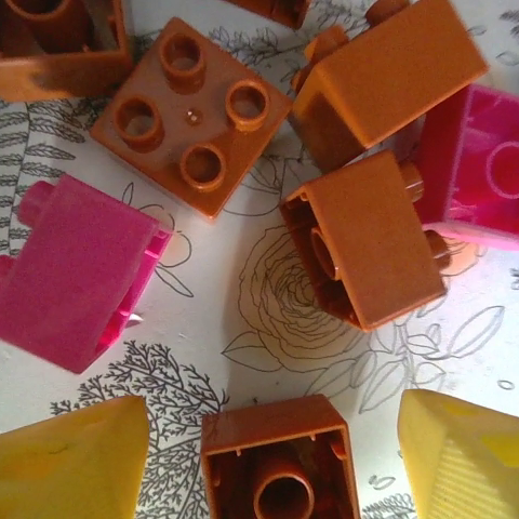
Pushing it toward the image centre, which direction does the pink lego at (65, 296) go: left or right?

Right.

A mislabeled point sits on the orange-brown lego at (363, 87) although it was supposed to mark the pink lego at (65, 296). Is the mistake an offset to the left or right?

Right.

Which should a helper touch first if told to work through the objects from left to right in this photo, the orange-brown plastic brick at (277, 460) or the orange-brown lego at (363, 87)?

The orange-brown plastic brick.

